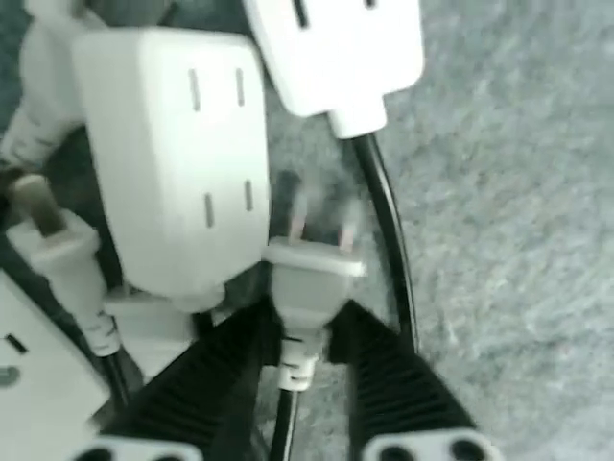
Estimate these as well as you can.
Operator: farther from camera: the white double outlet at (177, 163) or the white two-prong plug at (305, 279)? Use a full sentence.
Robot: Depth comparison of the white double outlet at (177, 163) and the white two-prong plug at (305, 279): the farther is the white two-prong plug.
